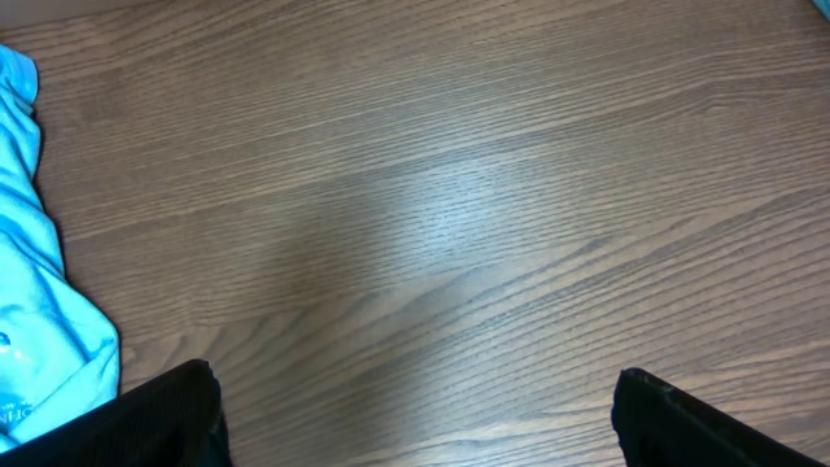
Right now, the light blue shirt @ 59,337 is 31.8 cm from the gripper tips.
